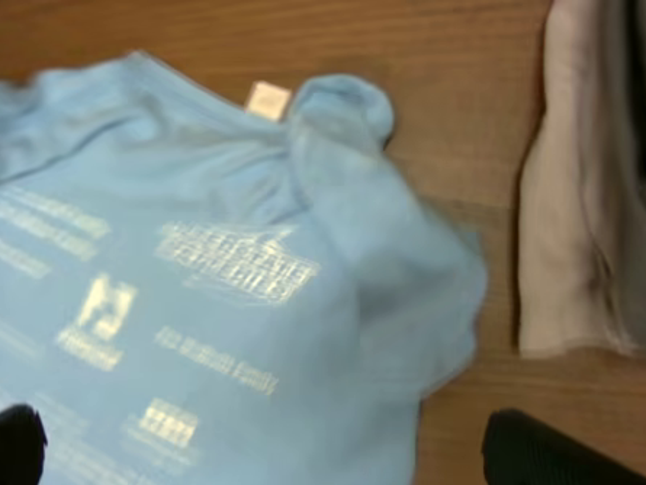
the little white tag at (269, 96) gripper-relative location ... 0.003 m to the right, 0.037 m up, 0.287 m forward
the T-shirt at (172, 270) L-R distance from jaws ... 0.071 m to the left
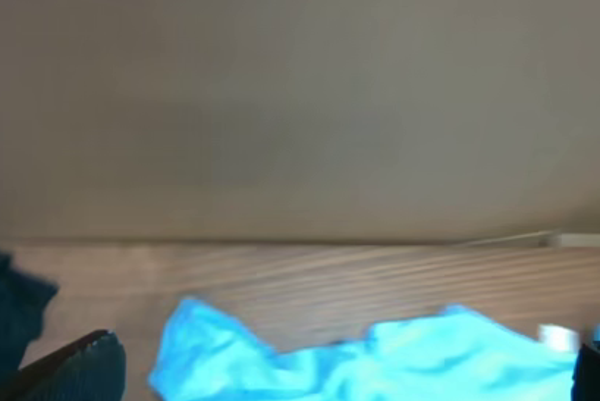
the blue fabric at (446, 385) gripper-relative location ... 0.084 m to the right, 0.270 m down, 0.232 m forward
